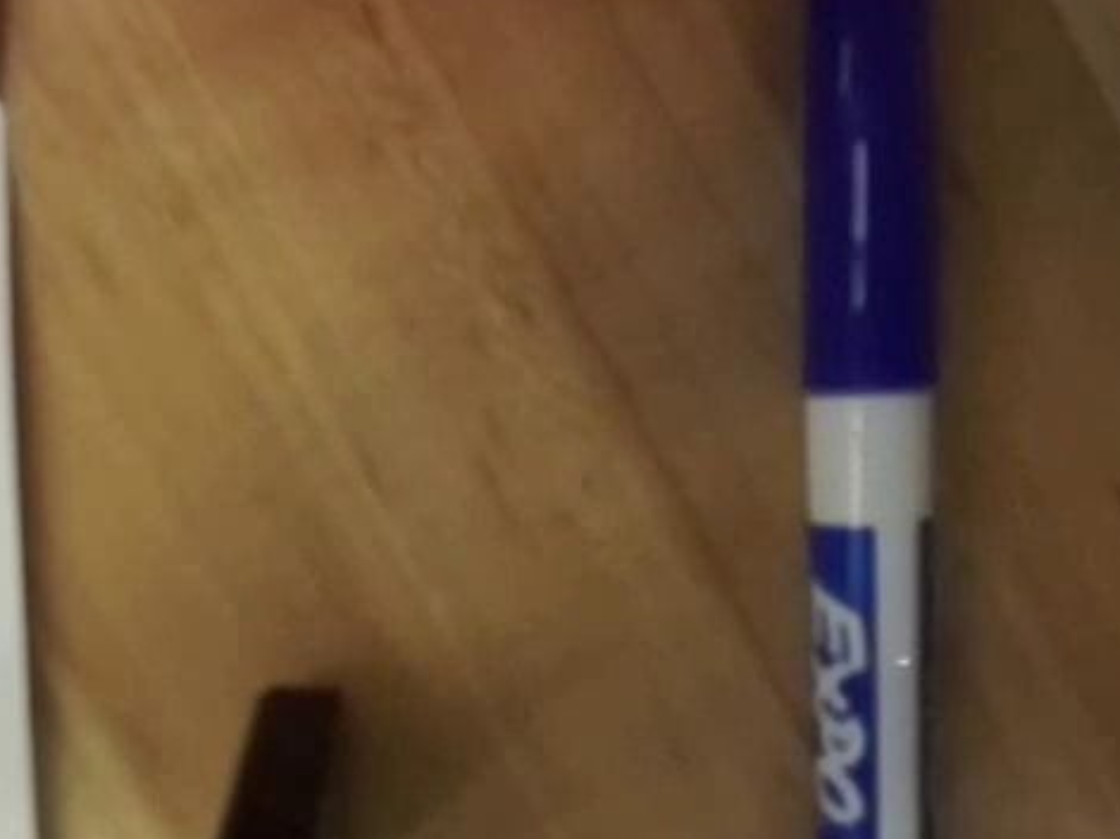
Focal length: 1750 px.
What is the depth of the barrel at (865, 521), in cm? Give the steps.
Actual size ≈ 1.1 cm
Edges: (807, 522), (928, 521)
Apparent size = √((928 - 807)² + (522 - 521)²) = 121 px
Depth = focal length · actual size / apparent size = 1750 · 1.1 / 121 = 15.9 cm
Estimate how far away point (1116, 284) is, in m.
0.161
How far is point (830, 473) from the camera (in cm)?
15.6
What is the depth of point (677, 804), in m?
0.165
